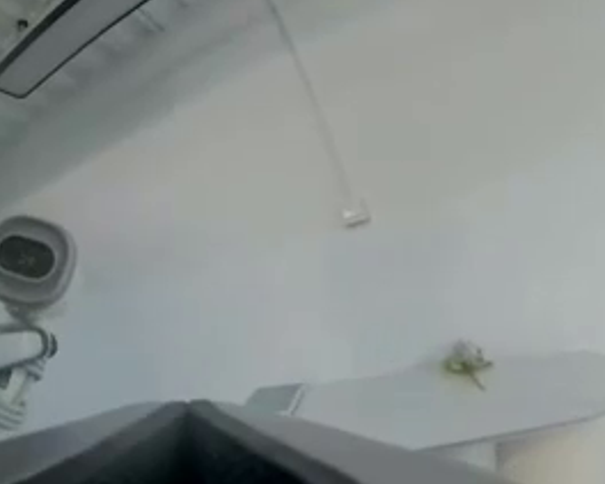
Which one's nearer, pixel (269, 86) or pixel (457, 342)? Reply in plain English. Between pixel (269, 86) and pixel (457, 342), the one closer to the camera is pixel (457, 342).
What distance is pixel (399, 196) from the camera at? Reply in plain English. The distance from the camera to pixel (399, 196) is 1.27 m.
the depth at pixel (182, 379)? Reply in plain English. The distance between the lens and pixel (182, 379) is 1.39 m.
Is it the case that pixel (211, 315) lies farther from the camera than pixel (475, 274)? Yep.
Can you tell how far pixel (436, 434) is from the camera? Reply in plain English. From where the picture was taken, pixel (436, 434) is about 0.76 m away.
